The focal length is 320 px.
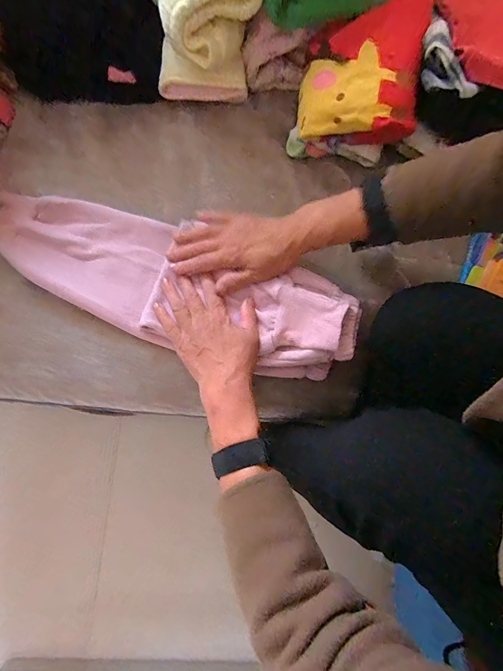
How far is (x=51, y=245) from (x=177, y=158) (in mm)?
215

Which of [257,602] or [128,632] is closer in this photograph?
[257,602]

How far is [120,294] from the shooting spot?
414mm

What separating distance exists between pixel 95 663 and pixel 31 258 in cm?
71.5

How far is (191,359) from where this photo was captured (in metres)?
0.37

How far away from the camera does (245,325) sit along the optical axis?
38.7cm

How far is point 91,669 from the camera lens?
527mm

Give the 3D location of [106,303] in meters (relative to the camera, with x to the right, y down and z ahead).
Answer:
(-0.186, -0.038, 0.407)

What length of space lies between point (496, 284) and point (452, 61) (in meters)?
0.26

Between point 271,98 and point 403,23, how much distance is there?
0.18 meters

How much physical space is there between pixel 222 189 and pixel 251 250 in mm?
128

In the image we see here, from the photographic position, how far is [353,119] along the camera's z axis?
416 mm

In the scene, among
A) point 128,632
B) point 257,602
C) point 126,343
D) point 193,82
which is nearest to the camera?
point 257,602

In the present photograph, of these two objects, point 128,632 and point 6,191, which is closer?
point 6,191

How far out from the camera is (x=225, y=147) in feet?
1.61

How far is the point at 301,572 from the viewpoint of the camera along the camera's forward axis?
0.24m

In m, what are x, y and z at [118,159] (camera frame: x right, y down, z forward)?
(-0.197, -0.253, 0.484)

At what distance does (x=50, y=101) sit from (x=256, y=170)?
1.071 ft

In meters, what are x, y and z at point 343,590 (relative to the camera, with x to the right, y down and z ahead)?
(0.069, 0.197, 0.235)

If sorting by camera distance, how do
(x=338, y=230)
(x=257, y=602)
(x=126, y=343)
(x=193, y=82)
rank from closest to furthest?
(x=257, y=602), (x=338, y=230), (x=126, y=343), (x=193, y=82)

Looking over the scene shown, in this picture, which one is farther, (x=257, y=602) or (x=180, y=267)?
(x=180, y=267)

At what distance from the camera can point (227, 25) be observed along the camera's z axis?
42.0 centimetres

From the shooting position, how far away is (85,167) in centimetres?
47.6
